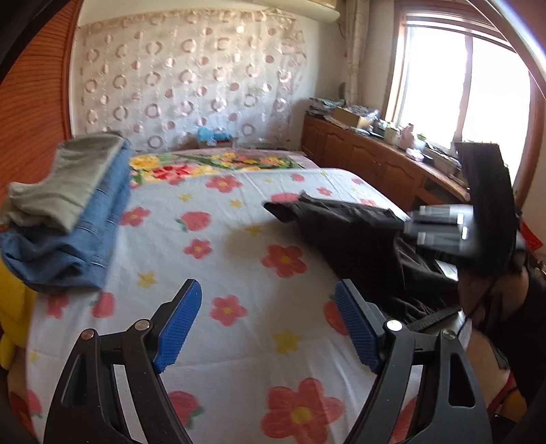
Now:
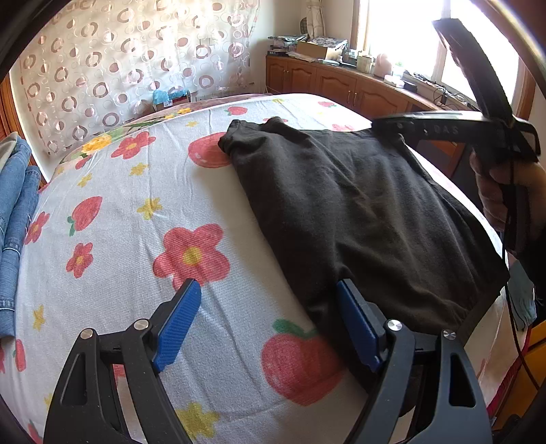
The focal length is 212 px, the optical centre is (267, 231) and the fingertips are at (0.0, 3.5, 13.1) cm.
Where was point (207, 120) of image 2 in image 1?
[279, 181]
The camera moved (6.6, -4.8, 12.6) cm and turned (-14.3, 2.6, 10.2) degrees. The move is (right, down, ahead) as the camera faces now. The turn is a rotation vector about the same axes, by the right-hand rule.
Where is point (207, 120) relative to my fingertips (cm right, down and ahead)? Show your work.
Match in image 1: (279, 181)
Lens distortion: too large to triangulate
Estimated depth ≈ 27.6 cm
Right of the camera ≈ -8.9 cm
Down from the camera ≈ -16.5 cm
From the fingertips = (right, down, depth) − fingertips = (-8.9, -16.5, 27.6) − (0.0, 3.5, 13.1) = (-8.9, -20.0, 14.5) cm
Between the fingers? no
